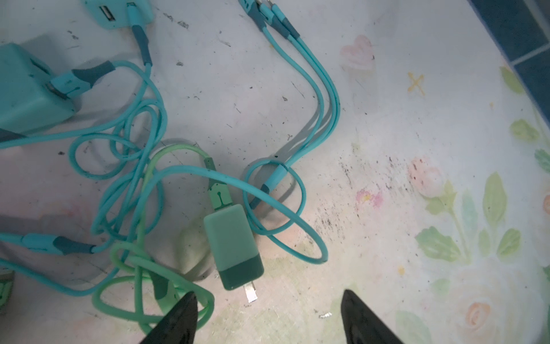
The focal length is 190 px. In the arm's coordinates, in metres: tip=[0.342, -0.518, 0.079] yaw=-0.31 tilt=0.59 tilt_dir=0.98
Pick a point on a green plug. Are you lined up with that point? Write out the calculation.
Green plug: pixel (233, 244)
Going straight down, the gripper lands at: (258, 281)
Offset right in the image ≈ -0.016 m
Offset up in the image ≈ 0.020 m
Image right, in the arm's axes = (cos(yaw), sin(yaw)) = (cos(-0.31), sin(-0.31)) = (0.952, -0.305)
Image up, in the arm's axes = (-sin(yaw), cos(yaw)) = (0.305, 0.952)
Move = offset right × image right + offset up × image up = -0.016 × (0.952, -0.305) + 0.020 × (0.305, 0.952) = (-0.009, 0.024) m
Target = tip + move = (0.342, -0.518) + (-0.009, 0.024) = (0.333, -0.494) m
Distance to move = √((-0.009)² + 0.024²) = 0.026 m
Lined up (within 0.02 m)? 0.026 ≥ 0.02, so no
